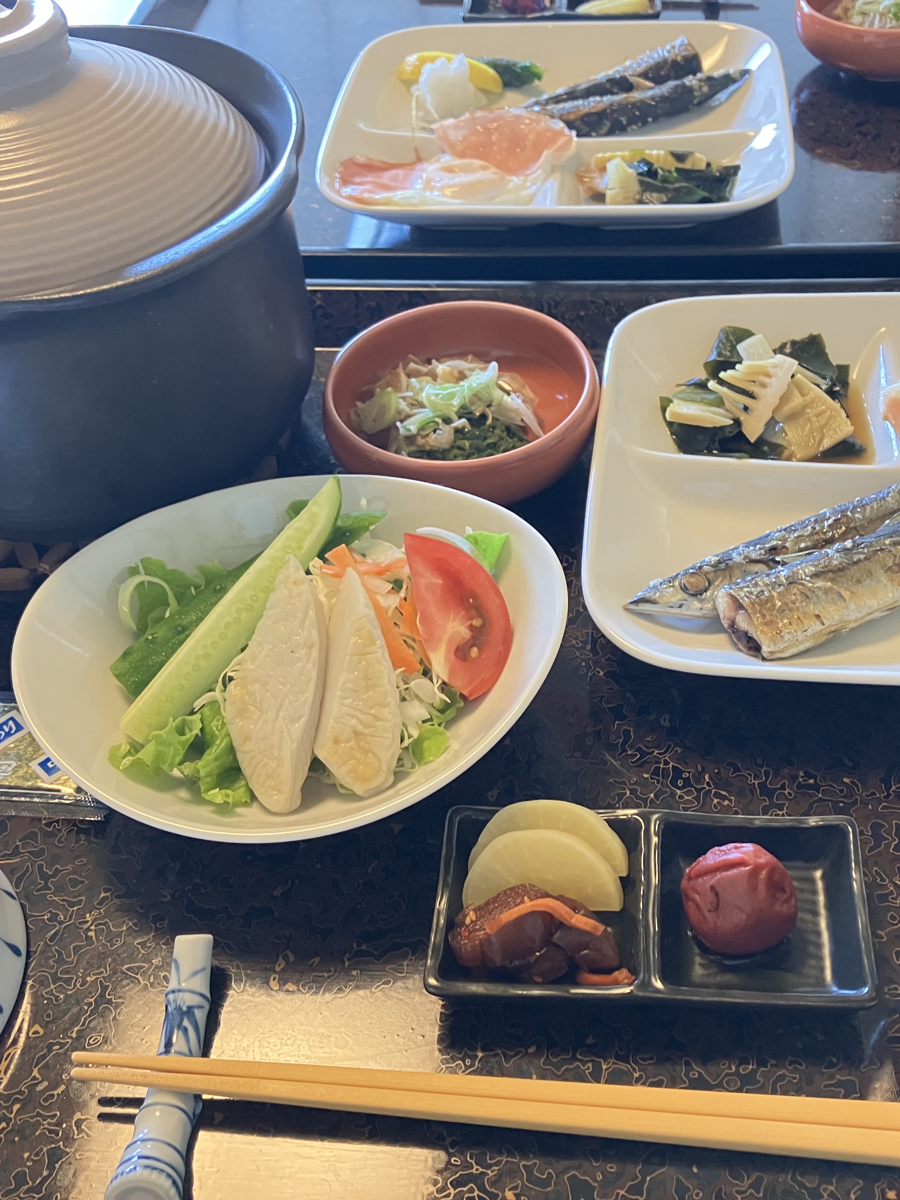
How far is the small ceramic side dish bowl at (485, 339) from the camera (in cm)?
55.0
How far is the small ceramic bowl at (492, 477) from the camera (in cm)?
55.0
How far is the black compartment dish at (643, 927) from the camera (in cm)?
39.4
